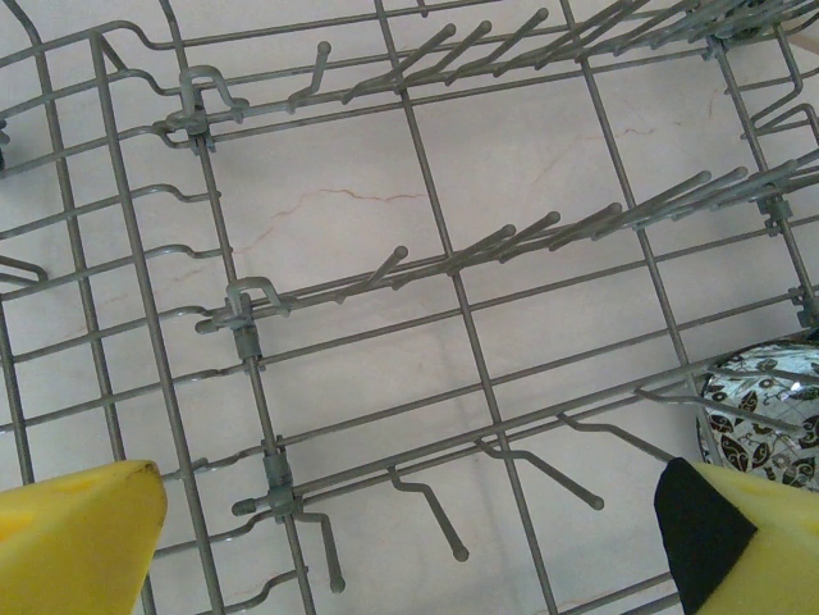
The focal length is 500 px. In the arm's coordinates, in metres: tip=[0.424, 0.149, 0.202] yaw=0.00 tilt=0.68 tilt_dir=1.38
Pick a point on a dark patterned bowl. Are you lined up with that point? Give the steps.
Dark patterned bowl: at (750, 443)
Where the gripper would land if lowered vertically: (361, 436)
Error right in the picture ≈ 0.210 m
Error up in the picture ≈ -0.005 m
Picture right, in the arm's axes = (cos(yaw), sin(yaw)) = (cos(0.00), sin(0.00)) = (1.000, 0.000)
Picture up, in the arm's axes = (-sin(yaw), cos(yaw)) = (0.000, 1.000)
Move = error right * picture right + error up * picture up = 0.210 * (1.000, 0.000) + (-0.005) * (0.000, 1.000) = (0.210, -0.005) m
Target = tip + move = (0.424, 0.149) + (0.210, -0.005) = (0.634, 0.144) m
Length of the move = sqrt(0.210^2 + (-0.005)^2) = 0.210 m
Lined up (within 0.02 m)? 0.210 >= 0.02, so no
